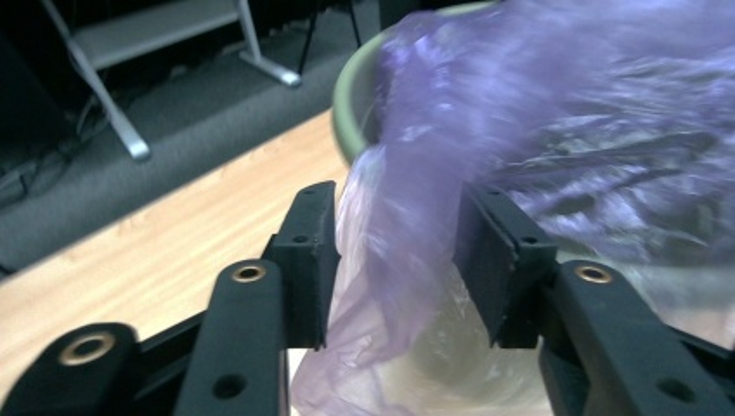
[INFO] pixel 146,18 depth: 1.61 m
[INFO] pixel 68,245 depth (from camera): 1.23 m
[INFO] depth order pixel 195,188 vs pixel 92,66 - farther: pixel 92,66
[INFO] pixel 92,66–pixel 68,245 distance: 0.77 m
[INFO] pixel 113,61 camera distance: 1.57 m
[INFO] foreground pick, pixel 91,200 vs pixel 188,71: pixel 91,200
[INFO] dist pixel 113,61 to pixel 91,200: 0.62 m
